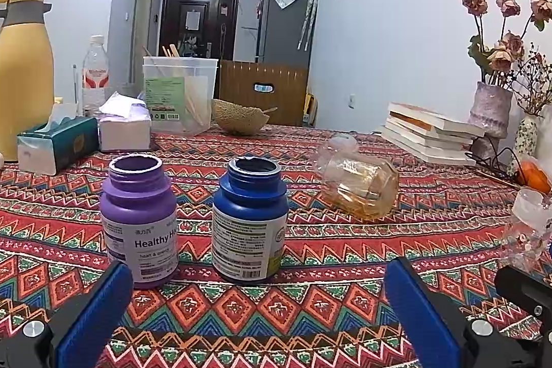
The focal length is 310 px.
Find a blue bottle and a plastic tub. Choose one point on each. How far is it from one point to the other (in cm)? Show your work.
Blue bottle: pixel (249, 214), depth ≈ 23.4 cm
Plastic tub: pixel (178, 85), depth ≈ 64.7 cm
Gap in the image plane ≈ 27.6 cm
Depth gap = 64.7 - 23.4 = 41.3 cm
Straight-line distance = √(gap in the image plane² + depth gap²) = √(27.6² + 41.3²) = 49.7 cm
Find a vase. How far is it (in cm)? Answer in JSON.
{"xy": [493, 101], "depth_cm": 69.1}
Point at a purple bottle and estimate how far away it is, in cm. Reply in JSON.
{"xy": [139, 202], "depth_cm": 21.0}
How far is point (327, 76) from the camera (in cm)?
264.6
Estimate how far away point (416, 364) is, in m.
0.176
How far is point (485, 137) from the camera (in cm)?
72.8
